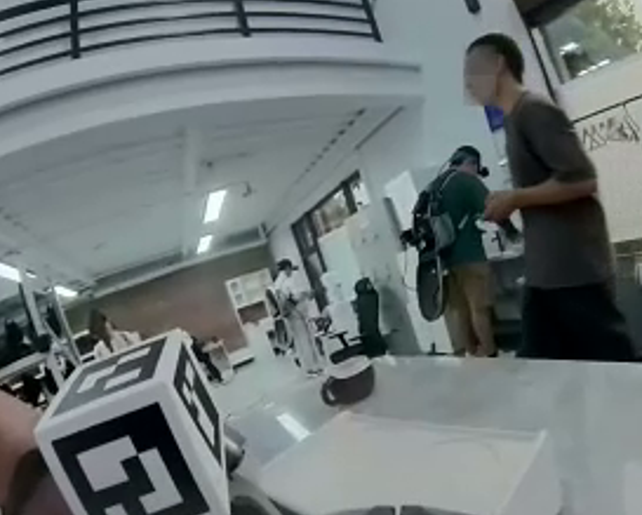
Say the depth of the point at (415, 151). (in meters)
That's 3.487 m.
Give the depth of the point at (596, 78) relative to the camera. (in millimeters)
2007 mm, roughly.
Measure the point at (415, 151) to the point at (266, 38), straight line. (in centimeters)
Looks like 170.8 cm.
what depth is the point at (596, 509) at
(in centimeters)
Maybe 18.5 cm.
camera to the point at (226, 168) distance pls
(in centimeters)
The depth is 452.5 cm.
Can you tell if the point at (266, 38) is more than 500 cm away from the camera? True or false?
false
